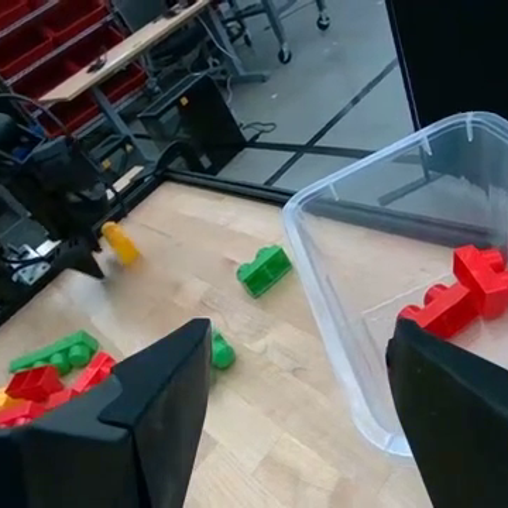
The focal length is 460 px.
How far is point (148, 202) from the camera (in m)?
0.906
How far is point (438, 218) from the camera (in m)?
0.448
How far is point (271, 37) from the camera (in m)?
4.596
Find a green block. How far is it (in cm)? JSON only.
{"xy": [260, 274], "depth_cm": 55.0}
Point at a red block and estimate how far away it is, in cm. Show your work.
Pixel: (34, 383)
Opposite edges: (6, 393), (59, 379)
Span in pixels = √((59 - 6)² + (393 - 379)²) = 55 px
Physical span ≈ 6.7 cm
Distance from the camera = focal length · physical span / span in pixels = 460 · 6.7 / 55 = 56.0 cm
